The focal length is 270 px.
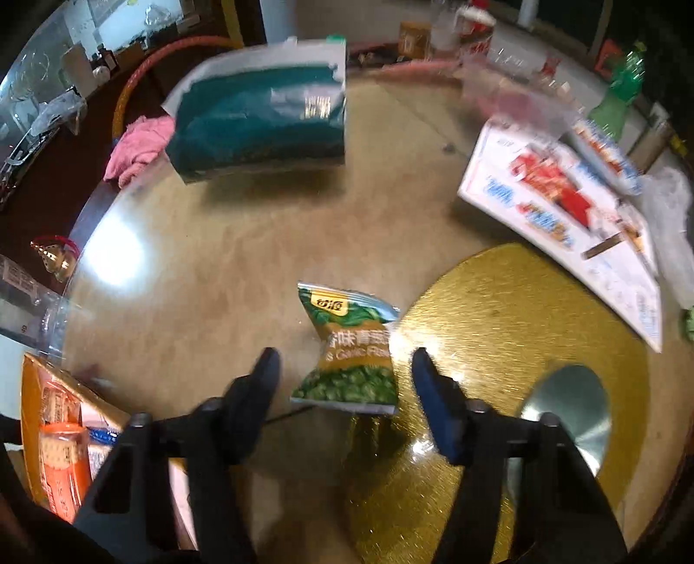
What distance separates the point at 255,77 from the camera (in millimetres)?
132

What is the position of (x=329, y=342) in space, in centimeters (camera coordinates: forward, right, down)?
(12.5, -0.7, 2.6)

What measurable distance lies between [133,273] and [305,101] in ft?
0.715

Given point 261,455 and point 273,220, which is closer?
point 261,455

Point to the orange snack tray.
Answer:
[30,390]

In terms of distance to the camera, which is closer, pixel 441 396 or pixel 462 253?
pixel 441 396

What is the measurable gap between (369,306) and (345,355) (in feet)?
0.084

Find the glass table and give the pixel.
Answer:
[195, 303]

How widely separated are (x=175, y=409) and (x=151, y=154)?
29.9 cm

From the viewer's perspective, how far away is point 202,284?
0.639 feet

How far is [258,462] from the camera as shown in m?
0.144

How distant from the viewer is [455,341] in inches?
5.99

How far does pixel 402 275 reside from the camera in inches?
7.59

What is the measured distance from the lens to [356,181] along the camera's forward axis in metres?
0.228

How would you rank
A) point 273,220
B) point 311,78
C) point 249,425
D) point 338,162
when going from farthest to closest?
point 273,220
point 338,162
point 311,78
point 249,425

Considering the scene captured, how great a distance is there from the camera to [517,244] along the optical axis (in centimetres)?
17.7

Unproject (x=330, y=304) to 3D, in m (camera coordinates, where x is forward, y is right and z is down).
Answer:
(0.129, -0.007, 0.009)

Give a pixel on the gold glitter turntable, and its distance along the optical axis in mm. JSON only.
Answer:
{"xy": [512, 312], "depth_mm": 157}

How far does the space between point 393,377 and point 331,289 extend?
0.174 ft

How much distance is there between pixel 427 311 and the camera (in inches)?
6.31
